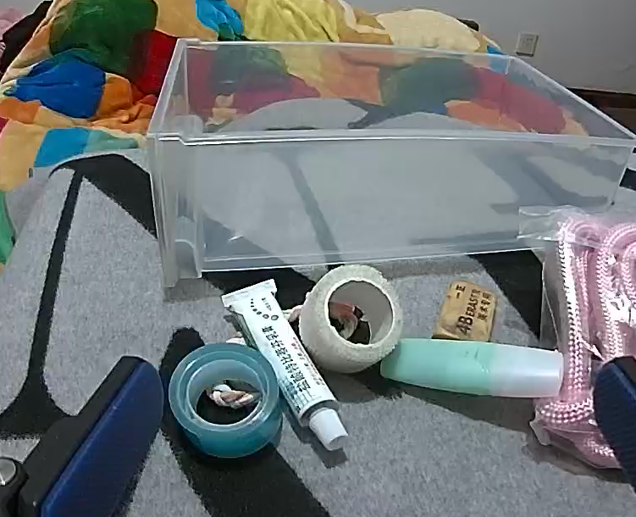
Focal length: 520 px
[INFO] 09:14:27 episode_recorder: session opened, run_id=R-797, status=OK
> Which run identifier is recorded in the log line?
The recorded run identifier is R-797.
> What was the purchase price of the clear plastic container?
The photo cannot show this.
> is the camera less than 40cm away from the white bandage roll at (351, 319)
yes
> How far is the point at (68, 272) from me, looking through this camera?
24.2cm
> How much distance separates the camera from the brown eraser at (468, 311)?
22.5cm
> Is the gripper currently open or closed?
The gripper is open.
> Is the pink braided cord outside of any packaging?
No, the pink braided cord is inside a clear plastic bag.
